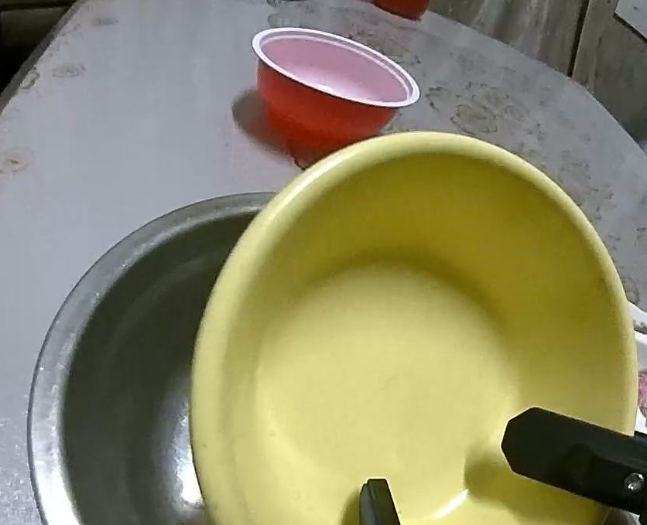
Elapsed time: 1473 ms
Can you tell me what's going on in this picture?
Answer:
A yellow bowl is in front of a gray metal basin on a worn table, with a red, white-rimmed bowl behind them and black gripper fingers at the bottom edge.
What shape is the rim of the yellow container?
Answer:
Its rim is round.
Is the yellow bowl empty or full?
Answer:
It's empty.
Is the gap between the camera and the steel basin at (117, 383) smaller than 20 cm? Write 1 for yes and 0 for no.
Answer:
1
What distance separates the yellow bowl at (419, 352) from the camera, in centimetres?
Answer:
12.6 cm
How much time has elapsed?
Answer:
1473 ms
